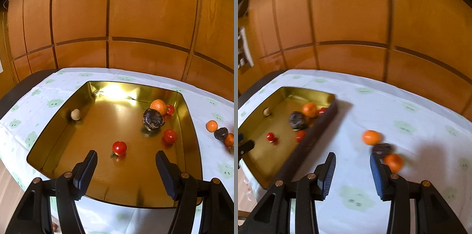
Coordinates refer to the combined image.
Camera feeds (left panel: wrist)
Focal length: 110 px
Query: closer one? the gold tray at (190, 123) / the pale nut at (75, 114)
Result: The gold tray, it seems.
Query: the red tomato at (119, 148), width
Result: roughly 2.5 centimeters
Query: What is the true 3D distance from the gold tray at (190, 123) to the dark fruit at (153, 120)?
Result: About 7.9 centimeters apart.
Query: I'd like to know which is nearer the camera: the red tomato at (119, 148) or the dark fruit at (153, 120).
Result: The red tomato is closer to the camera.
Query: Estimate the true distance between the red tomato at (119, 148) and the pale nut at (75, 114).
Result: Around 13.7 centimeters, point to point.
